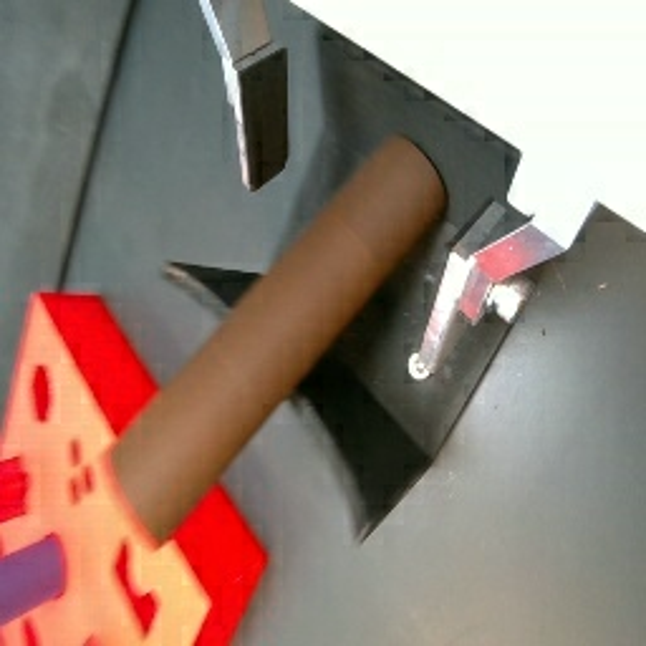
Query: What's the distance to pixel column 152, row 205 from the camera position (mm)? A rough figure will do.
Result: about 300 millimetres
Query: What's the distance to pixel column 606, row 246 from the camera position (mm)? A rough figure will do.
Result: about 149 millimetres
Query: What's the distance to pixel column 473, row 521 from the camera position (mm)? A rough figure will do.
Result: about 177 millimetres
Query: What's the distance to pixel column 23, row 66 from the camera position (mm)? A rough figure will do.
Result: about 306 millimetres
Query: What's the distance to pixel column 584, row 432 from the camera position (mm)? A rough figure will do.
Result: about 154 millimetres
